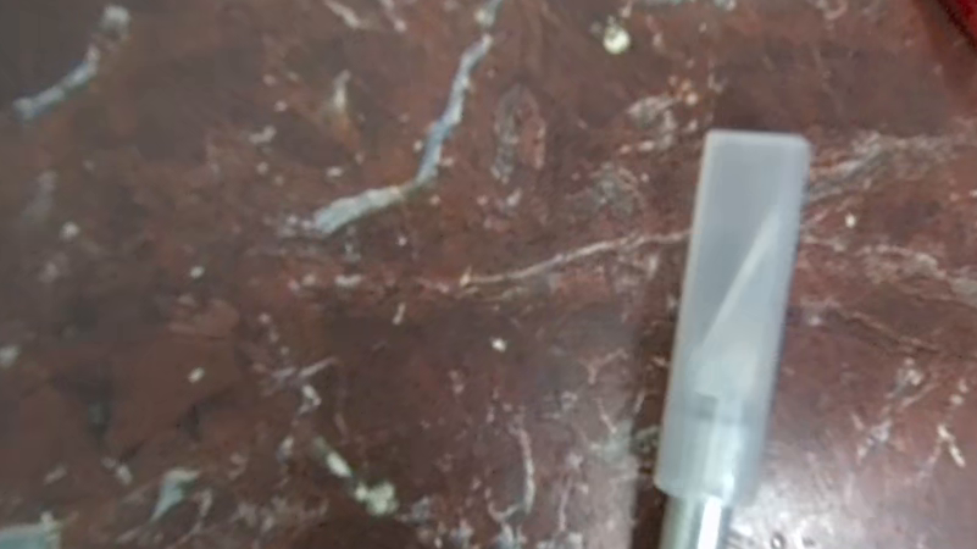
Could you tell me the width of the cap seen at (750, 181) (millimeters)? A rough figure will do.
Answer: 13 mm
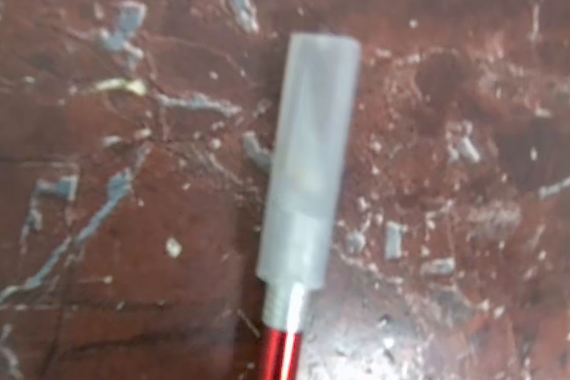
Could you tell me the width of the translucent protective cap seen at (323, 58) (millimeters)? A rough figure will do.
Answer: 13 mm
